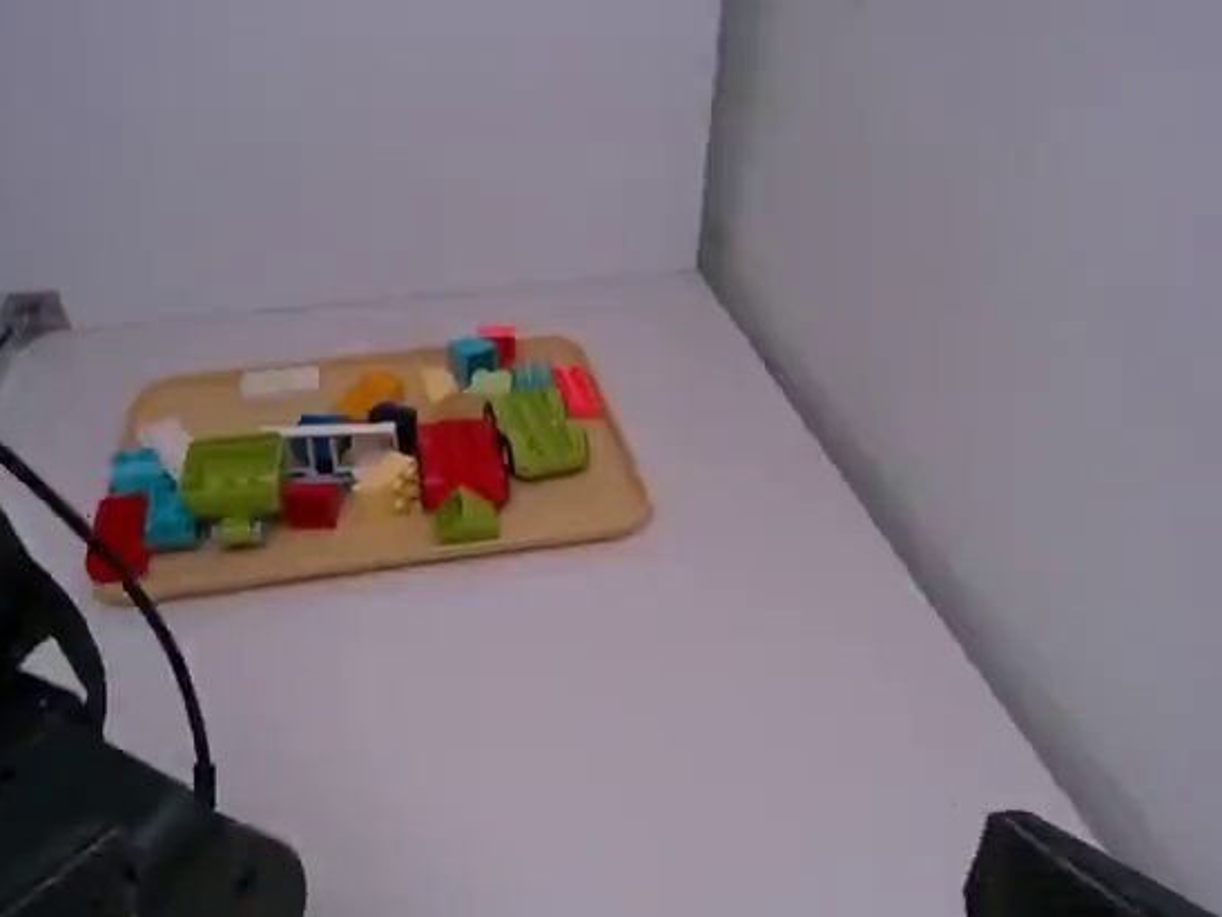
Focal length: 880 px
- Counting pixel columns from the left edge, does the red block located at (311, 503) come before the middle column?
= yes
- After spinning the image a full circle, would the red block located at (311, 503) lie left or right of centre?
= left
